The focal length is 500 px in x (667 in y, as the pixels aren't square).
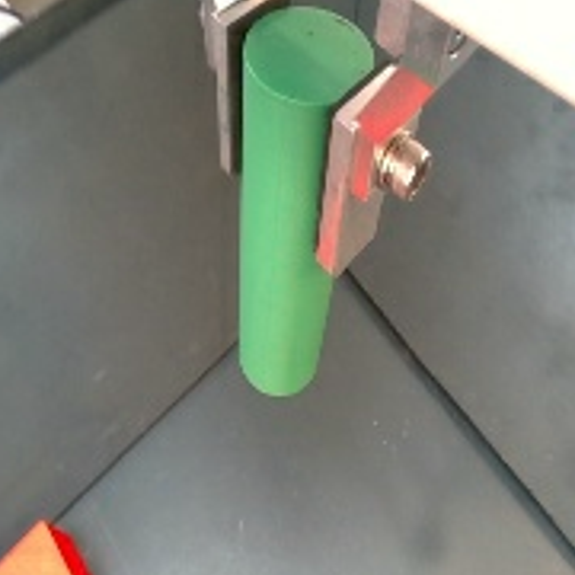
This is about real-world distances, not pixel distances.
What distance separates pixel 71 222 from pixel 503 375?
0.321 metres

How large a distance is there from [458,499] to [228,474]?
17.5cm

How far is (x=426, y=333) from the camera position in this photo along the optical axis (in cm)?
40.7

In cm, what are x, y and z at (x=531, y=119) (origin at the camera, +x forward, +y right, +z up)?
(36.1, 17.2, 8.9)

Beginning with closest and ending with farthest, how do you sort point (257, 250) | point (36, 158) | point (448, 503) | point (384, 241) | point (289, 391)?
1. point (257, 250)
2. point (289, 391)
3. point (36, 158)
4. point (448, 503)
5. point (384, 241)

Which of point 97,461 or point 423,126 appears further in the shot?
point 423,126

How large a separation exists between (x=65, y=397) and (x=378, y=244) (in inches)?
10.25

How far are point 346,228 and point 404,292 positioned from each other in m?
0.289

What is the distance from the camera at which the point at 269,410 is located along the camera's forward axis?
0.400 meters

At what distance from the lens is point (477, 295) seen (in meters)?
0.387

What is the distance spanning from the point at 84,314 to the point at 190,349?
0.084 meters

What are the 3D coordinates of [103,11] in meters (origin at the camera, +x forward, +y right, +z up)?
(0.323, -0.121, 0.136)

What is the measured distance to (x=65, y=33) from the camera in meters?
0.316

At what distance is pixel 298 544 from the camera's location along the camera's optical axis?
1.195 ft

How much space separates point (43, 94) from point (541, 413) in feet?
1.247

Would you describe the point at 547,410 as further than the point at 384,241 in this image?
No

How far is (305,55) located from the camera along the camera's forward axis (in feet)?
0.430

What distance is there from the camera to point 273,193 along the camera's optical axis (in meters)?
0.140

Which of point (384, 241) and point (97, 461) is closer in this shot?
point (97, 461)

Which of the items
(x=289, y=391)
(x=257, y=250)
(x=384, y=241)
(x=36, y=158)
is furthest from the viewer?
(x=384, y=241)

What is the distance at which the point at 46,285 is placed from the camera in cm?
32.7

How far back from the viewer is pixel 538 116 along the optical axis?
35.8cm

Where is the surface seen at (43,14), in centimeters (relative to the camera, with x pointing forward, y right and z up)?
(33.6, -16.9, 14.2)
